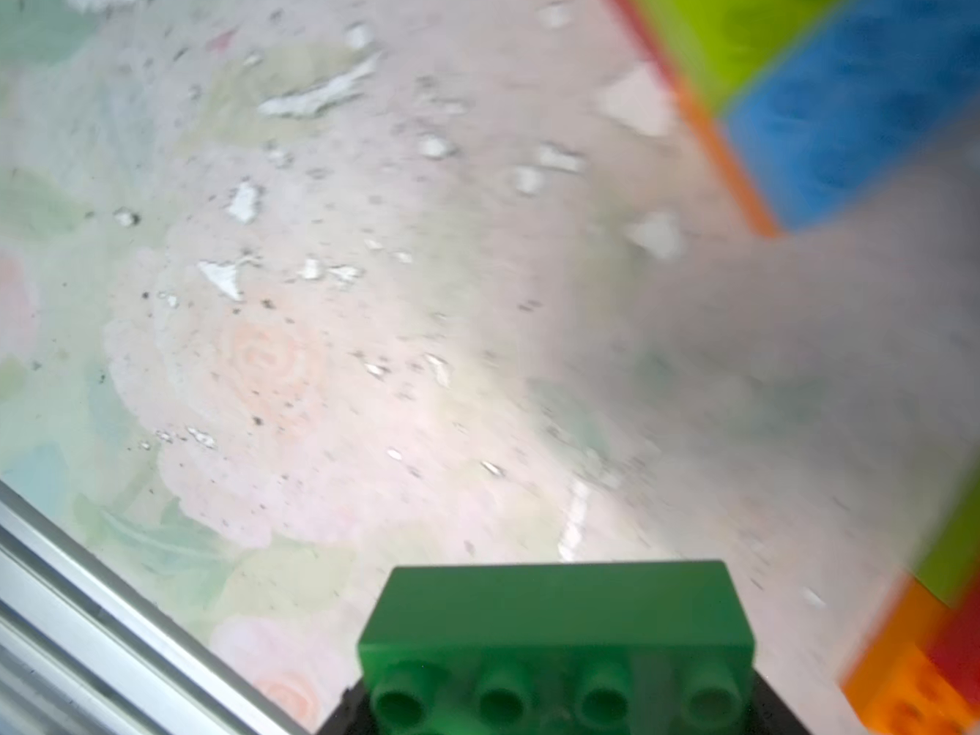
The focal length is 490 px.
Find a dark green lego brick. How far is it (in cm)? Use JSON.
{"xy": [559, 676], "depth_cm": 7.6}
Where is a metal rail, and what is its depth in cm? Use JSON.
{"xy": [64, 562], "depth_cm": 19.3}
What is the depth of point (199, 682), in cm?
20.1
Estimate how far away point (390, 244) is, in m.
0.155
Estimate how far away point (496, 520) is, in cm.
17.3
